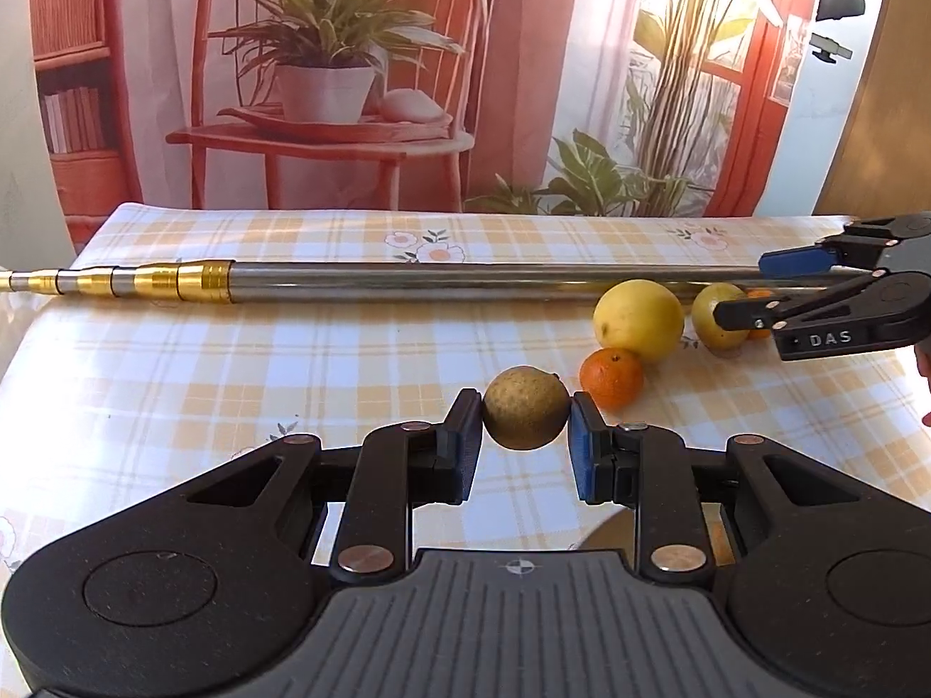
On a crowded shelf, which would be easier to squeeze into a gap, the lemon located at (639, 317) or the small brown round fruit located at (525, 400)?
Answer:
The small brown round fruit
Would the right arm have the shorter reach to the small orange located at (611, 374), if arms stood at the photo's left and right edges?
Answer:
Yes
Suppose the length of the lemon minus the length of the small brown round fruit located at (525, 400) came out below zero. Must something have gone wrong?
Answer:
Yes
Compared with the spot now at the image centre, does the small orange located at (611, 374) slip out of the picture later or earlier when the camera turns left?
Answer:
Earlier
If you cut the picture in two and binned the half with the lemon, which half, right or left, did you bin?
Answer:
Right
